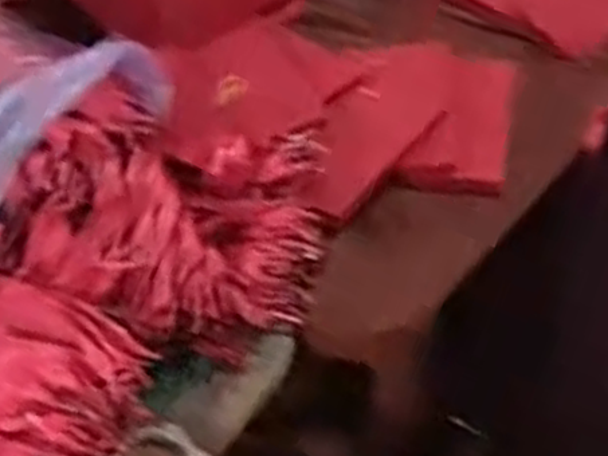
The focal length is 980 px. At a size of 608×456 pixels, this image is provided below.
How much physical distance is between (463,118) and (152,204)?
246 millimetres

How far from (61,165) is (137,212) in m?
0.06

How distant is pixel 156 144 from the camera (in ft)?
2.03

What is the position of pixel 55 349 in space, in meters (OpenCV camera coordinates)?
(-0.140, 0.069, 0.545)

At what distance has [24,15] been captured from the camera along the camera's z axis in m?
0.87

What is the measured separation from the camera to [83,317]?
541 millimetres

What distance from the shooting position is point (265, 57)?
73.1 centimetres

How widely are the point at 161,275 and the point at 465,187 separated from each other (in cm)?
22.8

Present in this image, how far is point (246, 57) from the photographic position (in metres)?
0.72

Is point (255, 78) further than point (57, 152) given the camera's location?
Yes

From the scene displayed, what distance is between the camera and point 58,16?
90.2 cm

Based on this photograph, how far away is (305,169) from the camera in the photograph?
2.045 feet

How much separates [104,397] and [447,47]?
15.67 inches

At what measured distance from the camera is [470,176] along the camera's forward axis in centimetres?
68.0

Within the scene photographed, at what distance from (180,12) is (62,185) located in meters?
0.25

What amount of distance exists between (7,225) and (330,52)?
300 millimetres

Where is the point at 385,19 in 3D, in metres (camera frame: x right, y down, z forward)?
(0.061, -0.160, 0.772)

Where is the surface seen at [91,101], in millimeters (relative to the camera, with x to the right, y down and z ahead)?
(-138, -83, 630)

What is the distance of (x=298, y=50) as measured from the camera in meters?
0.74
